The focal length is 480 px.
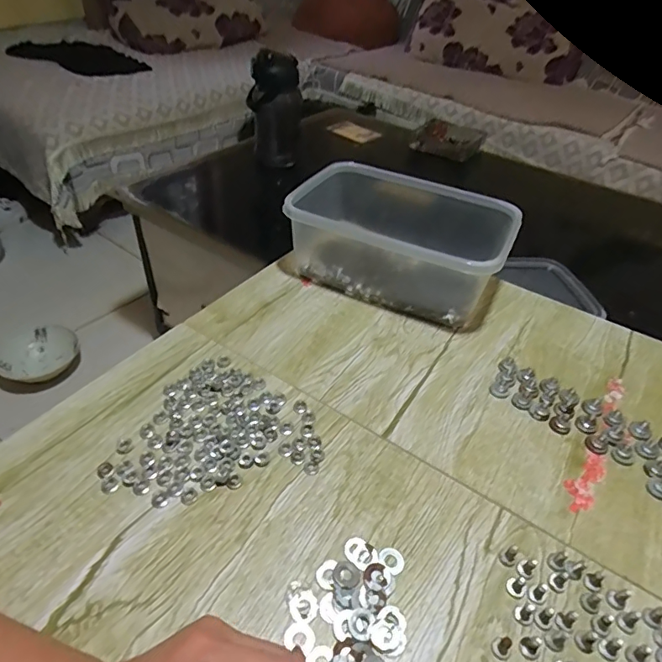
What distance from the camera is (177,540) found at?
33.4 centimetres

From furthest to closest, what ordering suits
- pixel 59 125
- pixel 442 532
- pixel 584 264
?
1. pixel 584 264
2. pixel 59 125
3. pixel 442 532

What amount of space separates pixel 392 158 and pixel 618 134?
765mm

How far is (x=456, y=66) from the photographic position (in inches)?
73.57

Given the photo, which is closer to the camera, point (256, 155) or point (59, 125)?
point (256, 155)

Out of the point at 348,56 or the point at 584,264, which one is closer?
the point at 584,264

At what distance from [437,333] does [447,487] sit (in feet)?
0.604

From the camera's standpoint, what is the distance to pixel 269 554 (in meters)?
0.331

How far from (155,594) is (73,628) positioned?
4.8 cm

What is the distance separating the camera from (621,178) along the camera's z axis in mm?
1370

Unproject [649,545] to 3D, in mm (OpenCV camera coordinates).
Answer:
(231, 156, 351)

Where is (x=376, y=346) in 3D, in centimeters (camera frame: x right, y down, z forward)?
(4.7, 1.6, 49.5)

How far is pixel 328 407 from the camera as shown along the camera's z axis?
43.1 cm

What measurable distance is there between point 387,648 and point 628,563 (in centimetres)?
18.4

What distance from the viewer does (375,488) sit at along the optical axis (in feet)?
1.229

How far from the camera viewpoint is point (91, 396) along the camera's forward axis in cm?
41.9

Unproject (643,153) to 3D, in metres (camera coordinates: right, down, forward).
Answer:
(0.873, -0.497, 1.354)

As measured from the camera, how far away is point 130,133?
1.347m

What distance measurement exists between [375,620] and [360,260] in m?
0.392

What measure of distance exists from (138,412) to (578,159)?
147.8 cm

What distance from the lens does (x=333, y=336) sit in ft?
1.646

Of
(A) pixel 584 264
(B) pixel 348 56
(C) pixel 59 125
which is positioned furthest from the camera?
(B) pixel 348 56
